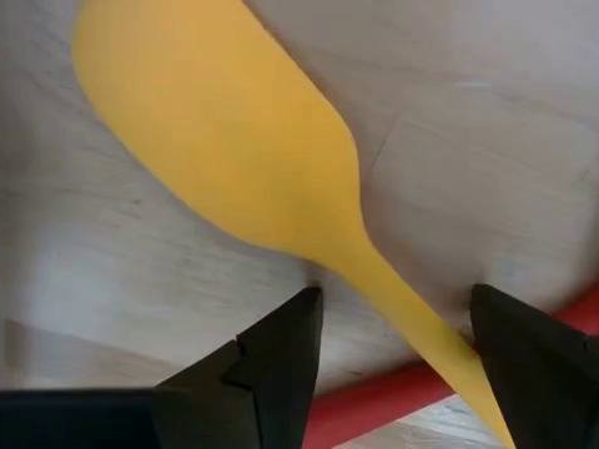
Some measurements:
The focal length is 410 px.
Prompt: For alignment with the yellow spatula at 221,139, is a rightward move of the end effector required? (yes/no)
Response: no

